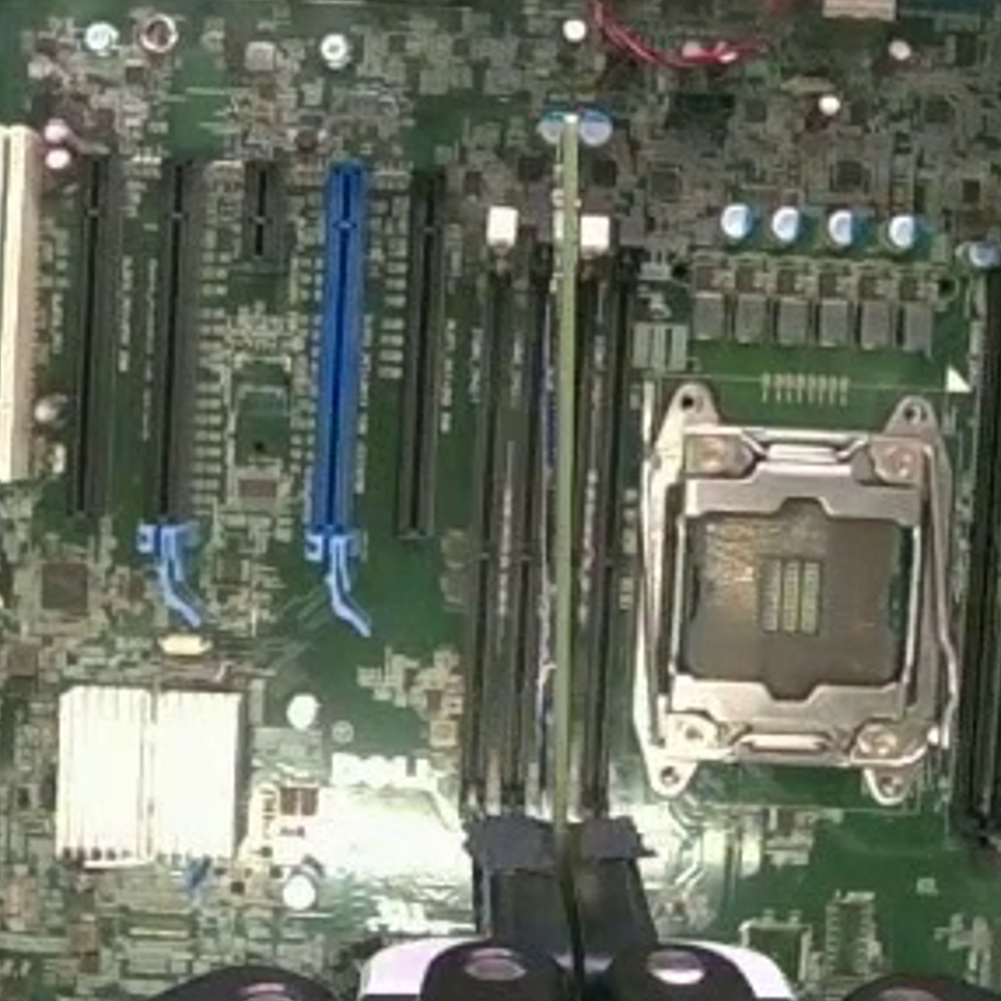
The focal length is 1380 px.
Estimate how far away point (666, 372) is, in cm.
34.4
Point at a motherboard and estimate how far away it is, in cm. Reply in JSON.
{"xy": [456, 414], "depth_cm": 34.4}
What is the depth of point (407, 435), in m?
0.337
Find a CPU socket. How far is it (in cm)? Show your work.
Location: (792, 544)
Opposite edges: (794, 763), (800, 430)
Span in pixels = √((800 − 794)² + (763 − 430)²) = 333 px
True span ≈ 8.3 cm
Distance = focal length × true span / span in pixels = 1380 × 8.3 / 333 = 34.4 cm
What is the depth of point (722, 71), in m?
0.340
